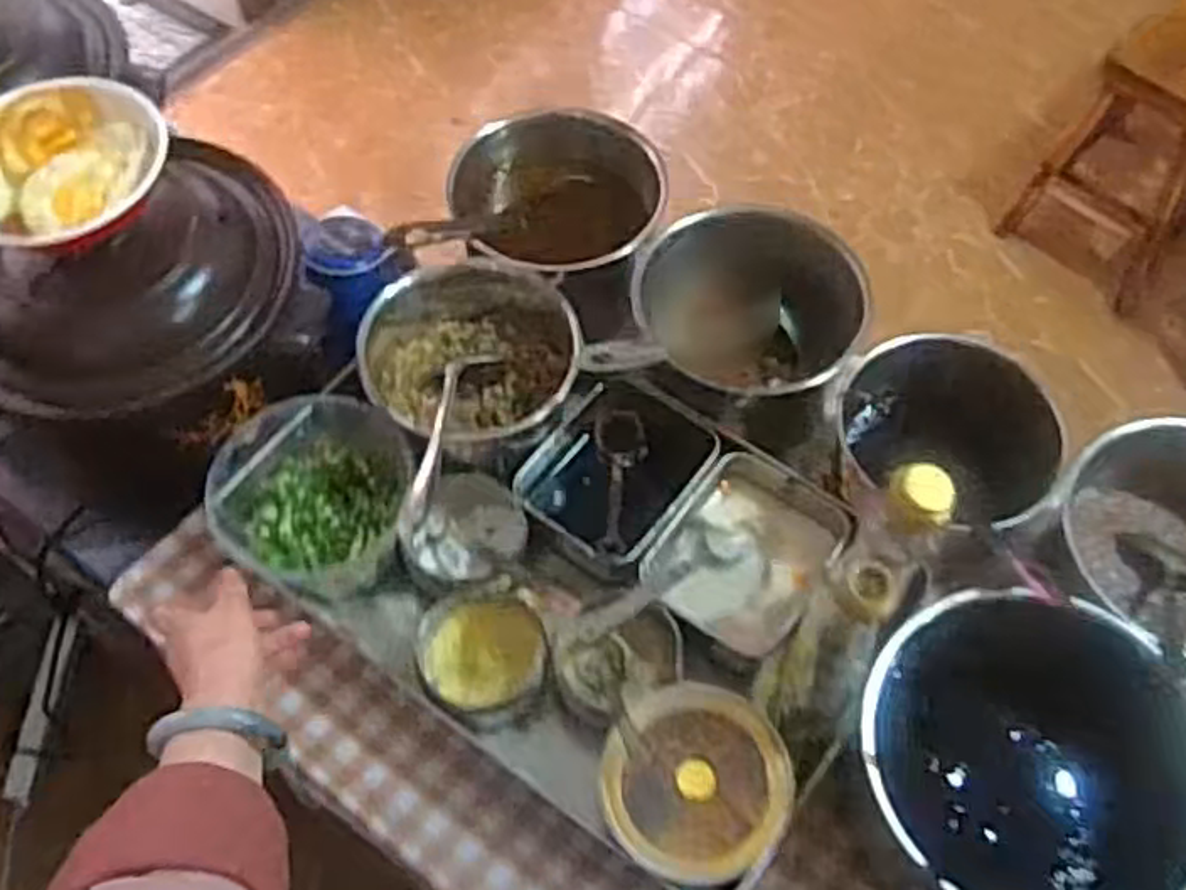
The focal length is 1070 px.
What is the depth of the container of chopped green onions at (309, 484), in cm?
75.7
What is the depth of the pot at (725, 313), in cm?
80.7
